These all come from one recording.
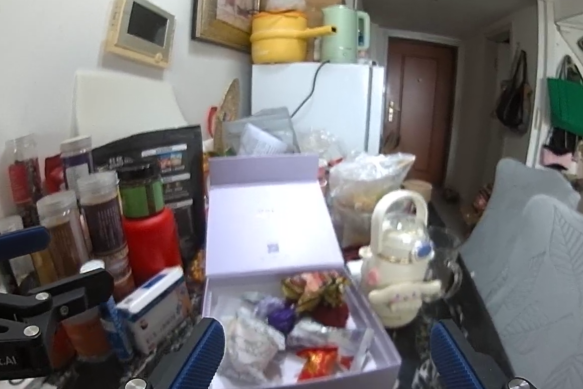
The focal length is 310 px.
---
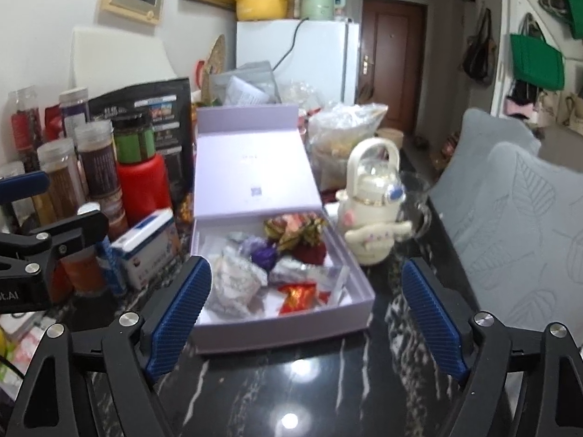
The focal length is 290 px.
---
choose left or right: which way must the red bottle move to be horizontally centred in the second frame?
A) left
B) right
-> B
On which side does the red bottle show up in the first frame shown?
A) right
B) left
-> B
